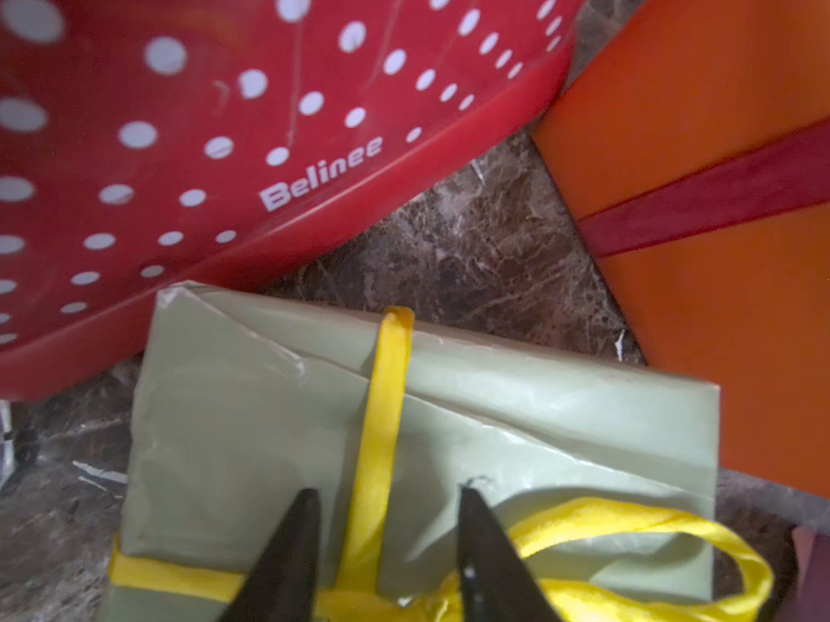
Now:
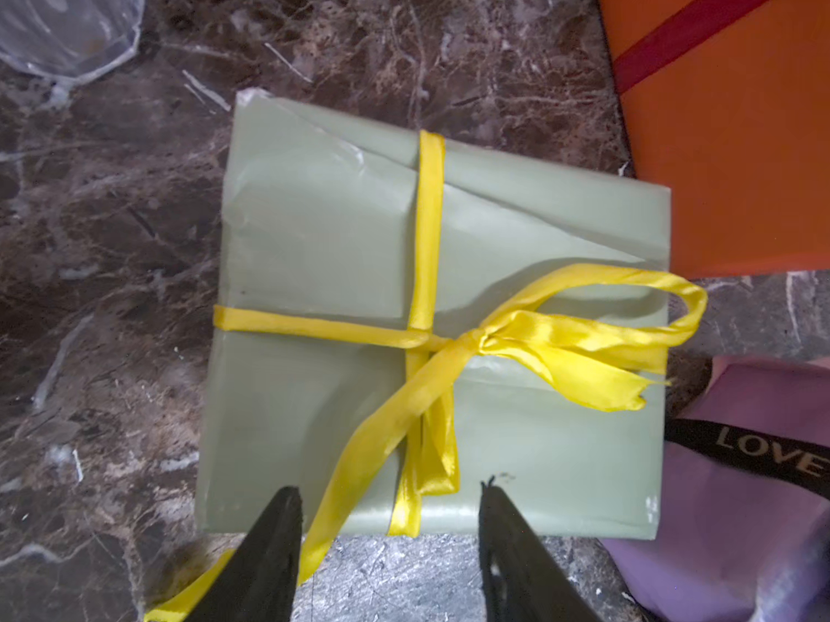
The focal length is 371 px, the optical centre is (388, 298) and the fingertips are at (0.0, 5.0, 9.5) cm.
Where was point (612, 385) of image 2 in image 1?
out of view
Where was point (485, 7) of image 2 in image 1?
[405, 219]
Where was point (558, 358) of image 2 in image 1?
out of view
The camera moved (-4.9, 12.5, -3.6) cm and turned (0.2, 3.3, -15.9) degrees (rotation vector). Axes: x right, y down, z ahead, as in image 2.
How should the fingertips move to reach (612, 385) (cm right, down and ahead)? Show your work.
Match in image 1: out of view, so can't triangulate
Estimated depth ≈ 13.1 cm
Right of the camera ≈ 7.9 cm
Down from the camera ≈ 2.9 cm
From the fingertips = (right, down, depth) - fingertips = (7.9, 2.9, 13.1) - (0.0, 5.0, 9.5) = (7.9, -2.1, 3.6) cm
Between the fingers? no
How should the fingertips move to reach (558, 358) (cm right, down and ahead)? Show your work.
Match in image 1: out of view, so can't triangulate
Estimated depth ≈ 12.5 cm
Right of the camera = (x - centre x) * depth / focal length = (558 - 388) * 12.5 / 371 = 5.7 cm
Down from the camera = (y - centre y) * depth / focal length = (358 - 298) * 12.5 / 371 = 2.0 cm
From the fingertips = (right, down, depth) - fingertips = (5.7, 2.0, 12.5) - (0.0, 5.0, 9.5) = (5.7, -3.0, 3.0) cm
Between the fingers? no
